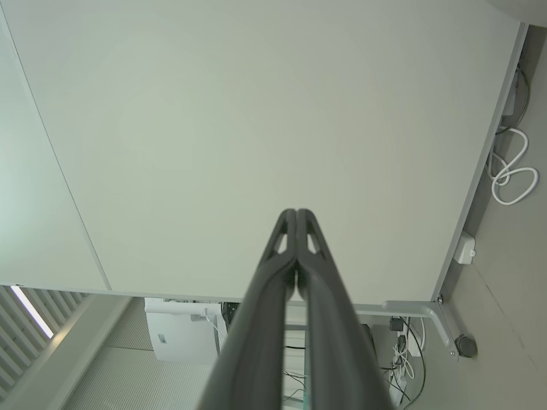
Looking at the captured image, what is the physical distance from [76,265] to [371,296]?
103.0 centimetres

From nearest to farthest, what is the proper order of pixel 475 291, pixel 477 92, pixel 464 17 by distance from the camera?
pixel 464 17 → pixel 477 92 → pixel 475 291

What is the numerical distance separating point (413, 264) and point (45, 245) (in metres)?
1.220

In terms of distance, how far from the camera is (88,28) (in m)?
0.626

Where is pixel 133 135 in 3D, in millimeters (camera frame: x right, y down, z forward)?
(-360, -180, 742)

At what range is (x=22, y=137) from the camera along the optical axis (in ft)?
2.538

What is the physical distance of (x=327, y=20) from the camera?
1.849 ft

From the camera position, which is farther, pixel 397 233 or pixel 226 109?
pixel 397 233

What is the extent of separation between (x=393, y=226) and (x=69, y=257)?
1.071 m

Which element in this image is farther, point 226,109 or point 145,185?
point 145,185

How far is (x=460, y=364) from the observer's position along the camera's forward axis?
84.9cm

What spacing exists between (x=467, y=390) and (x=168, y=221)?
1.075 m

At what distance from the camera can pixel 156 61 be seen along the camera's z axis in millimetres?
647

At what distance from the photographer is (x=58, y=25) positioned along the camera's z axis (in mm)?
628

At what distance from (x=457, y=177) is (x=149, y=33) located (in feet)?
2.703

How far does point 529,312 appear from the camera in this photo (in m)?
0.571

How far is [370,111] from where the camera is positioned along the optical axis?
2.112ft

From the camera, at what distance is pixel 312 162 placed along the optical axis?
2.384 feet

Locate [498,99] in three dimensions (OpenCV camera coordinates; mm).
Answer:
(526, -249, 589)

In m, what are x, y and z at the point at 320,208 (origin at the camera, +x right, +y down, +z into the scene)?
(0.134, 0.010, 0.790)

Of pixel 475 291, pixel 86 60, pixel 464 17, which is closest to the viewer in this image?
pixel 464 17

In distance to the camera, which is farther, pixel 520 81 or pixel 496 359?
pixel 496 359

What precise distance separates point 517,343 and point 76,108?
1.232 meters
